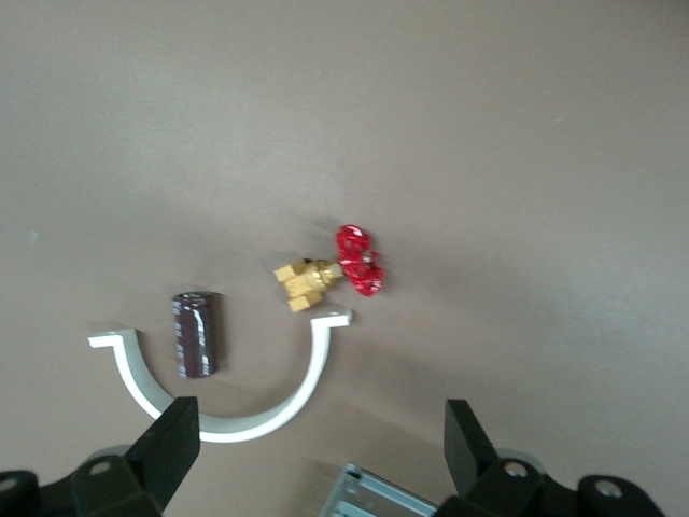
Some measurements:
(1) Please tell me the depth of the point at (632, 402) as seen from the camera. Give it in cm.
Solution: 31.4 cm.
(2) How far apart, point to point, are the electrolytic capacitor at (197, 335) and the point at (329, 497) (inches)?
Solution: I'd say 6.6 in.
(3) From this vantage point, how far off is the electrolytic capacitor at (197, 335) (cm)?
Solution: It's 30.6 cm away.
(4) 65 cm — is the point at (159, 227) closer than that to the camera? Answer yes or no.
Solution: yes
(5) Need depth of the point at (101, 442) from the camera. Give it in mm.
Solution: Close to 347 mm.
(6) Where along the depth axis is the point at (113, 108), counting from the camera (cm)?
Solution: Roughly 31.4 cm from the viewpoint.
